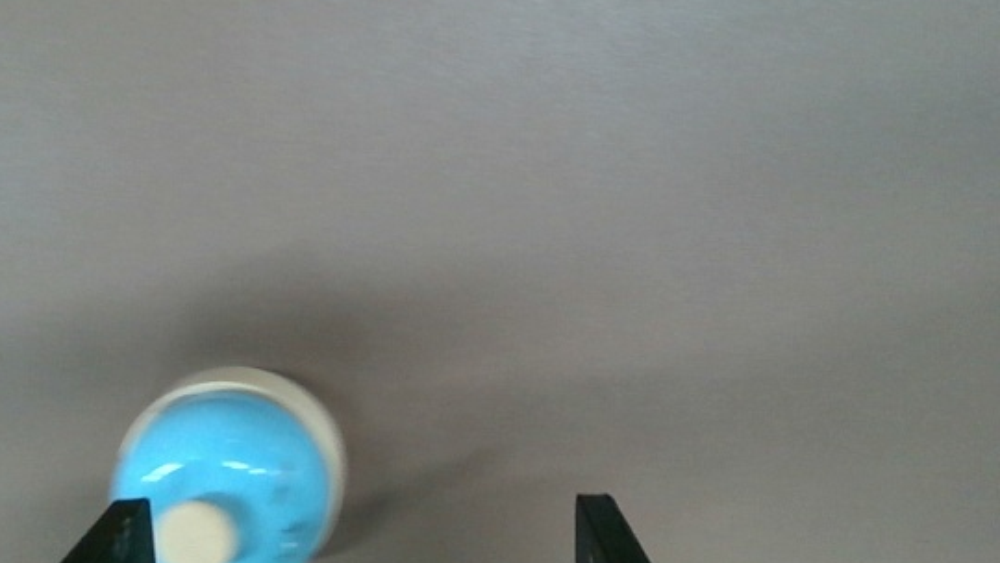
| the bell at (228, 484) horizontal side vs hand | left |
